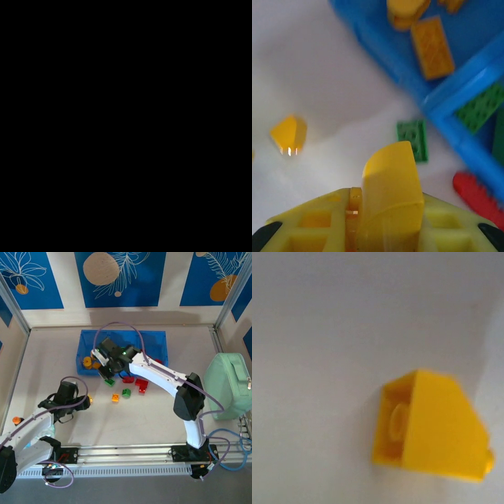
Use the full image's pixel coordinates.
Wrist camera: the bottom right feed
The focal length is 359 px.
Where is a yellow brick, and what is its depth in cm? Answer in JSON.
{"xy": [431, 426], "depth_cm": 11.1}
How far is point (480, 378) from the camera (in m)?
0.150
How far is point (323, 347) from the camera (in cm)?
13.5
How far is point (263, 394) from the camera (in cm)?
12.9
